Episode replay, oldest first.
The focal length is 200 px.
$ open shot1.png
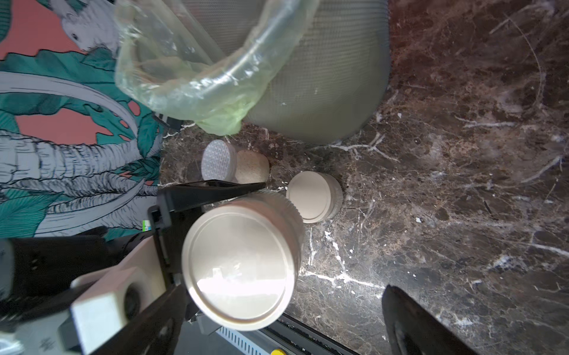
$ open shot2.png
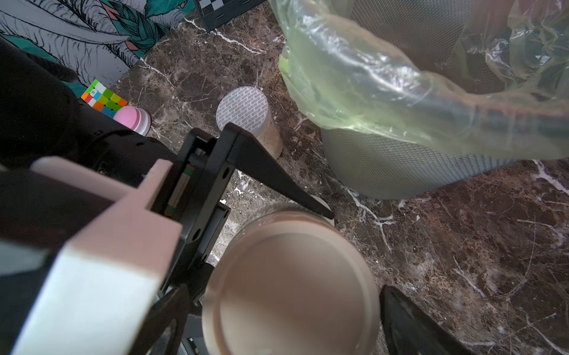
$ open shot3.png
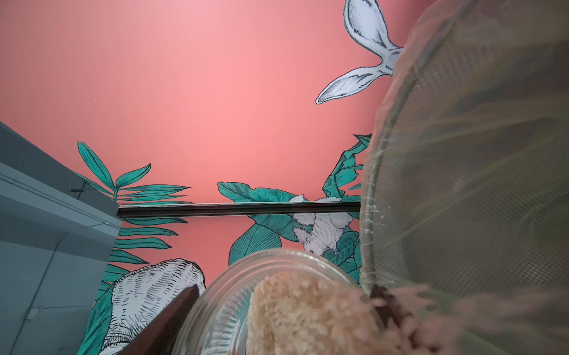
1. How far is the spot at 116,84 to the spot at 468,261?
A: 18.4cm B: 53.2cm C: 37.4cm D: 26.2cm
B: 53.2cm
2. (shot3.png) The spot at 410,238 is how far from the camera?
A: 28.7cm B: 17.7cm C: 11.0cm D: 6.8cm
B: 17.7cm
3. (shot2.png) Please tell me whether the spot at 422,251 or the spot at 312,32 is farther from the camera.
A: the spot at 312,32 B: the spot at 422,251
B: the spot at 422,251
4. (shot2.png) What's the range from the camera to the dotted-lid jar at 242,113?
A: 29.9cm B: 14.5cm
A: 29.9cm
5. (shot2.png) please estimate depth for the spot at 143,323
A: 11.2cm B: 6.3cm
B: 6.3cm
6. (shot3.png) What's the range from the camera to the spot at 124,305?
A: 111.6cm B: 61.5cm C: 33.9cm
B: 61.5cm
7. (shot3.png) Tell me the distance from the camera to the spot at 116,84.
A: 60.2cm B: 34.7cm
B: 34.7cm
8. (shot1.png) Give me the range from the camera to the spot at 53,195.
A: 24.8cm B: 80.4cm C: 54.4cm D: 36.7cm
C: 54.4cm
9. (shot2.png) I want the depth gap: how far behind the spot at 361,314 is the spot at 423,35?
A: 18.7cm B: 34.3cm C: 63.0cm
A: 18.7cm
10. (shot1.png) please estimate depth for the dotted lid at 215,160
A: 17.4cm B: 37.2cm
B: 37.2cm
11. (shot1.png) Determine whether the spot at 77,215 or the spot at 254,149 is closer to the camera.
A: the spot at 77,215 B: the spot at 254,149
B: the spot at 254,149
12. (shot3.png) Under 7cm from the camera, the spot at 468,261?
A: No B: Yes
A: No
